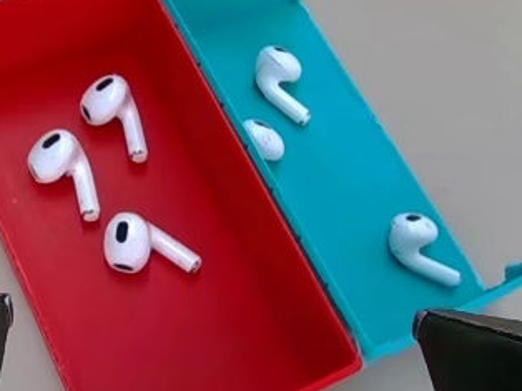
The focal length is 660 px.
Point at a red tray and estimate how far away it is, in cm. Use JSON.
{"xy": [175, 358], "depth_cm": 20.4}
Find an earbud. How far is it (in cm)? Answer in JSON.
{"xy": [57, 157], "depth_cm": 21.2}
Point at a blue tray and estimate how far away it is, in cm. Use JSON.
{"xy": [341, 182], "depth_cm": 24.3}
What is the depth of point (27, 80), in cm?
23.4
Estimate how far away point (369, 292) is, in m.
0.228
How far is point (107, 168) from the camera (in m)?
0.226
